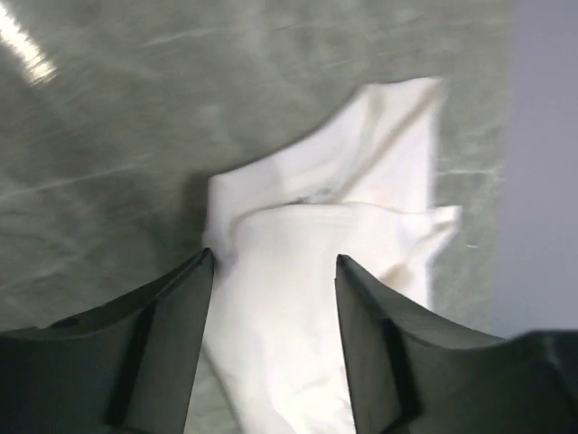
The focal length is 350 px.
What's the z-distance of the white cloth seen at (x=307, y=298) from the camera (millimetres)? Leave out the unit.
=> 271
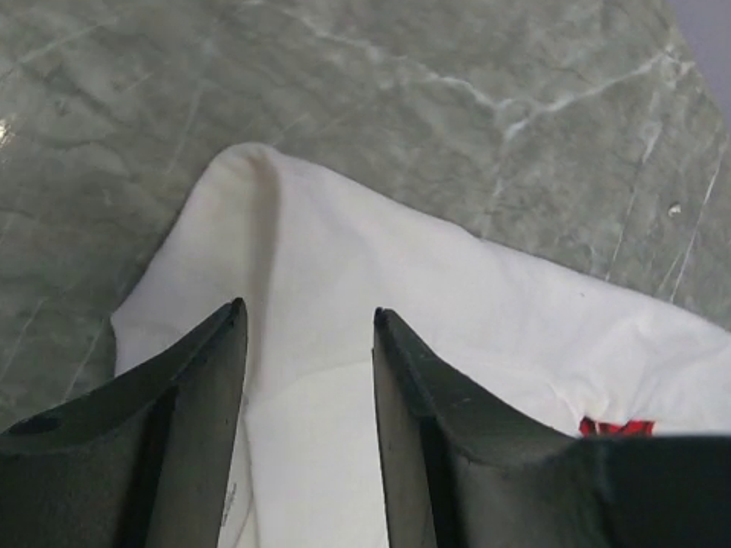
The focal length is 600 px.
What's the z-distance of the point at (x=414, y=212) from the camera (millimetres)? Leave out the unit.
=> 287
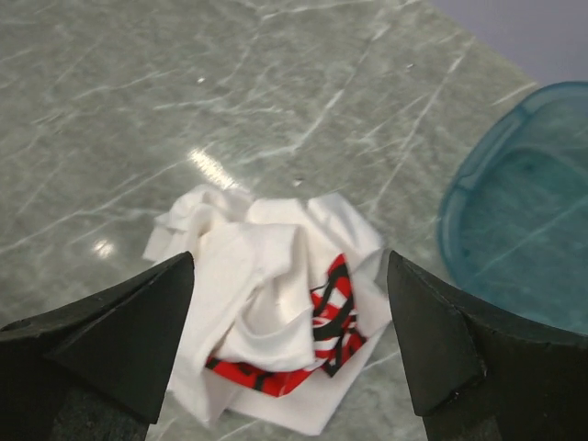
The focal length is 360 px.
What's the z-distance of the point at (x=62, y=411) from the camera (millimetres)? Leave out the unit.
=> 71
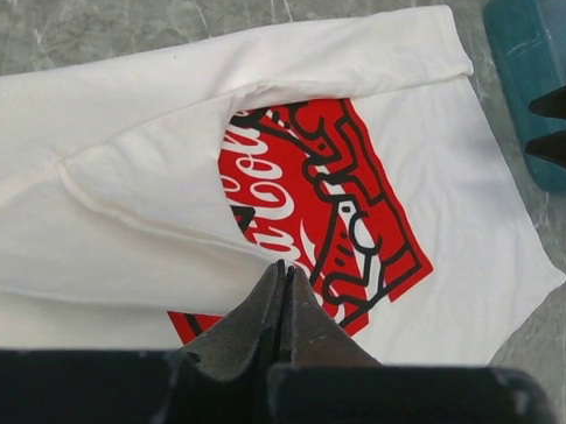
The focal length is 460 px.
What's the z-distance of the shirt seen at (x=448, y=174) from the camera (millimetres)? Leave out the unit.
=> 516
